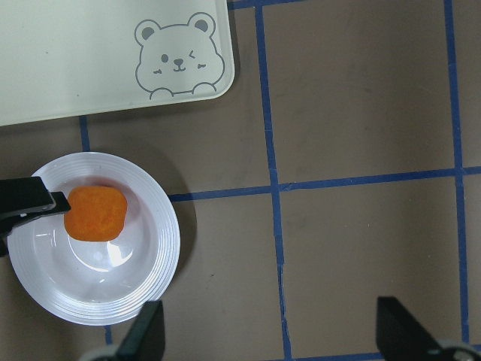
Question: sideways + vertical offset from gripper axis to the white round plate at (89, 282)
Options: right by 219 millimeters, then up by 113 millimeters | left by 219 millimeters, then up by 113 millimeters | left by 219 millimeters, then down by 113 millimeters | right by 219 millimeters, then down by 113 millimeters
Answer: left by 219 millimeters, then down by 113 millimeters

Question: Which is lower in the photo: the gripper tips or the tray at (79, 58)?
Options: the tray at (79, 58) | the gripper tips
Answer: the gripper tips

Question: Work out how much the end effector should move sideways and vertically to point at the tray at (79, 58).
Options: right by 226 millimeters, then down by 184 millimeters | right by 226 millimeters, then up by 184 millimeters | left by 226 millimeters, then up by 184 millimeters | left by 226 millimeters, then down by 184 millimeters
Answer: left by 226 millimeters, then up by 184 millimeters

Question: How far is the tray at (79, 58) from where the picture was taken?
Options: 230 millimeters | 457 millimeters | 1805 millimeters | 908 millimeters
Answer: 457 millimeters

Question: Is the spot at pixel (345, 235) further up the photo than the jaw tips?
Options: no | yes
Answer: yes

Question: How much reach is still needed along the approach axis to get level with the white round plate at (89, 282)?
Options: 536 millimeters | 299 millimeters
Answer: 299 millimeters

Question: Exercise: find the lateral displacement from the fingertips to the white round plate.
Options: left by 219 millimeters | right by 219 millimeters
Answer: left by 219 millimeters

